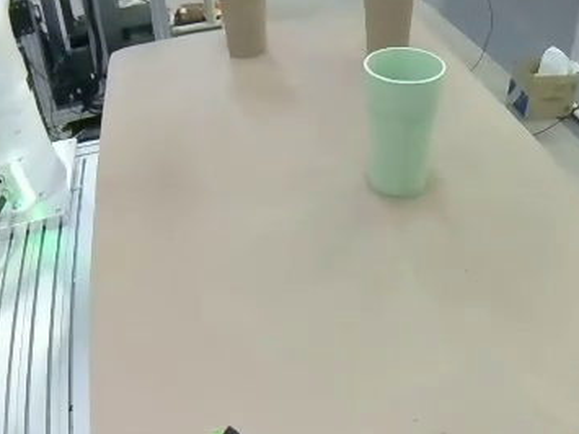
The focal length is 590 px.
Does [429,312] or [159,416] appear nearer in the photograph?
[159,416]

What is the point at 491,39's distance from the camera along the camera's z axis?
3141 mm

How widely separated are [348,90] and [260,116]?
0.148 meters

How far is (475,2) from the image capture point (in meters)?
3.625

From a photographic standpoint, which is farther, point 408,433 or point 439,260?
point 439,260

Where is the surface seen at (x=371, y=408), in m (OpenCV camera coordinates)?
(0.068, 0.163, 0.475)

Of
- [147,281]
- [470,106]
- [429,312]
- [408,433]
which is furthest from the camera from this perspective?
[470,106]

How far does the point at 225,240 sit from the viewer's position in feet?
2.138

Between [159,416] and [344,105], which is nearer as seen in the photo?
[159,416]

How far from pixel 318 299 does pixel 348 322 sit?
0.041 m

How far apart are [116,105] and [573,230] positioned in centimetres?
71.2

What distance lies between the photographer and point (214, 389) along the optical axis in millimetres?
503

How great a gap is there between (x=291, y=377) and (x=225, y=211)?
0.817 feet

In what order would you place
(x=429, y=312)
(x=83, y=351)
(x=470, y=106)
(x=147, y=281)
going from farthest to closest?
1. (x=470, y=106)
2. (x=83, y=351)
3. (x=147, y=281)
4. (x=429, y=312)

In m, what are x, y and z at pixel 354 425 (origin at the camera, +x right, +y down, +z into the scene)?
(0.052, 0.173, 0.464)

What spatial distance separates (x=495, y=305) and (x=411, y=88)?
234 mm

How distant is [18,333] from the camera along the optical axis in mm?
757

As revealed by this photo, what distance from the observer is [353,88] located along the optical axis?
90.0cm

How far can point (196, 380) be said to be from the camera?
0.510 metres

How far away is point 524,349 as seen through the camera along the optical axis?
0.505m

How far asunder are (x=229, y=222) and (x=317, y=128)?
222mm

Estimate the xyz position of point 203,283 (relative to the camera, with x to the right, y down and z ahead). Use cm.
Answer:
(-9.1, 6.8, 60.5)

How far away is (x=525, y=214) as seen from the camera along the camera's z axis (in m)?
0.649
